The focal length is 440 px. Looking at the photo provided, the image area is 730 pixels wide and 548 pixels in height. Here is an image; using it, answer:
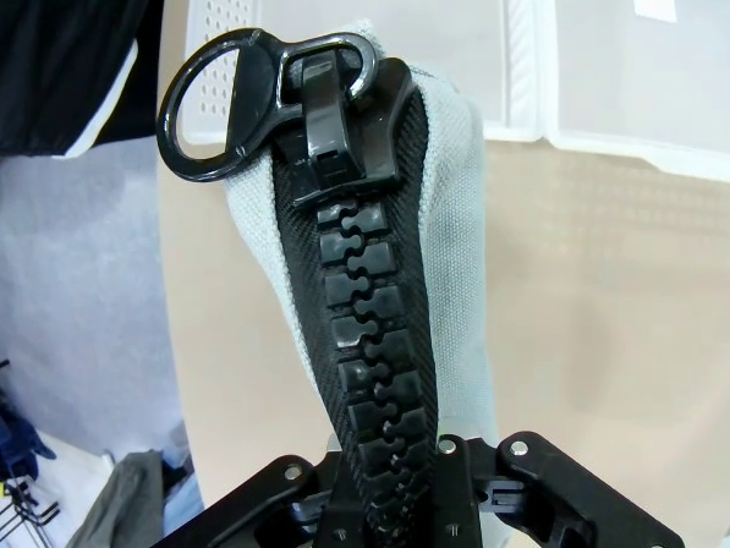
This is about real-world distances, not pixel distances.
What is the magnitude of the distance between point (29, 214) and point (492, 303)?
2021 mm

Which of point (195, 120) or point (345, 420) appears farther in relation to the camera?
point (195, 120)

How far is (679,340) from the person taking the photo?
0.950 feet

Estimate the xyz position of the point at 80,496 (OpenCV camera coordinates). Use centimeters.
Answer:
(-167.3, 130.8, 199.7)

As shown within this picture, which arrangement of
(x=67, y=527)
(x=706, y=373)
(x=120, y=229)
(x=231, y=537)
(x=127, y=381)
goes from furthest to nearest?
(x=67, y=527) > (x=127, y=381) > (x=120, y=229) > (x=706, y=373) > (x=231, y=537)

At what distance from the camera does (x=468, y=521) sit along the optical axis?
0.242ft

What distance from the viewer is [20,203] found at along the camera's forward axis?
1558 millimetres

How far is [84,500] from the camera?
199.6 cm

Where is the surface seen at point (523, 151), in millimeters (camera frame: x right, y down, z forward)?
(110, -85, 286)

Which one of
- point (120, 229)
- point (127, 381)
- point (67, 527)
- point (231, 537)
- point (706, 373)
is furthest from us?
point (67, 527)

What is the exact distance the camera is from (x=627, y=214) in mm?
280

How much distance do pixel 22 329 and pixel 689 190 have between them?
247.2 centimetres

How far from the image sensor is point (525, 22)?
0.260 metres

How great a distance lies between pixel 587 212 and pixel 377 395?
0.265 m

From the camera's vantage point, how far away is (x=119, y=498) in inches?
47.87

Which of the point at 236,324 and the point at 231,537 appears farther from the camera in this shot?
the point at 236,324

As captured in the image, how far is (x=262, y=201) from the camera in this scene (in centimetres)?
9.0

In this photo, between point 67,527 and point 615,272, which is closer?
point 615,272

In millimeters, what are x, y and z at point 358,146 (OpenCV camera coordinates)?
(-1, -24, 82)

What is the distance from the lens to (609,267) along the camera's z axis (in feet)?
0.955

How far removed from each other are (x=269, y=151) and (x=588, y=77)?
269 mm

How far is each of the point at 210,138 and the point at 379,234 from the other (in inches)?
8.30

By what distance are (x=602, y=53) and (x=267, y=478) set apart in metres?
0.320
